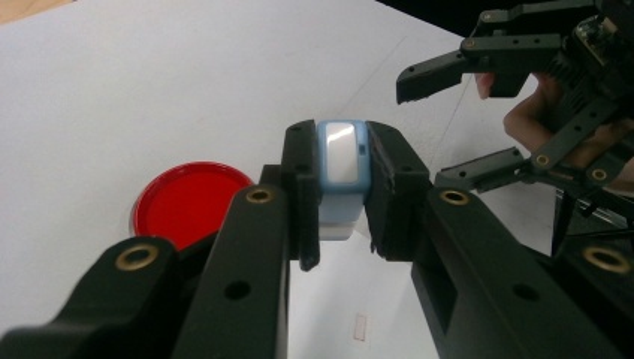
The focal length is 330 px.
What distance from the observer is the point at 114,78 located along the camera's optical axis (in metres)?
0.272

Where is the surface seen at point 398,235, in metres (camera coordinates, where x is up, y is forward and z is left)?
(-0.016, 0.090, -0.023)

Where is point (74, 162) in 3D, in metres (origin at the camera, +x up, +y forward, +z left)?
(0.012, 0.220, 0.166)

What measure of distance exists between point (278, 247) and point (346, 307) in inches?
5.83

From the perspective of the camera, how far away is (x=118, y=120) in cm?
24.7

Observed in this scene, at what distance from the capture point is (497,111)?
342 mm

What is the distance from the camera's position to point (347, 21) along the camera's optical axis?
399 millimetres

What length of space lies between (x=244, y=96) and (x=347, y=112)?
94 millimetres

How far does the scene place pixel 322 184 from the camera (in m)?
0.103

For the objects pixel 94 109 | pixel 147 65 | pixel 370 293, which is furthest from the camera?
pixel 147 65

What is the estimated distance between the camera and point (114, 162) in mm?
225

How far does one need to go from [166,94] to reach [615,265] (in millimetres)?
292

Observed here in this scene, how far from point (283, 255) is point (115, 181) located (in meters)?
0.202

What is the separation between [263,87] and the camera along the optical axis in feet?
0.982

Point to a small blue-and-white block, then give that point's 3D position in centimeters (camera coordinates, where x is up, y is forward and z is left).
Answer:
(341, 160), at (0.6, 10.5, -0.8)

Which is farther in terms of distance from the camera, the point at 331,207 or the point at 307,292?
the point at 307,292

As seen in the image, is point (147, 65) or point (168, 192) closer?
point (168, 192)

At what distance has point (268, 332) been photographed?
0.046 metres
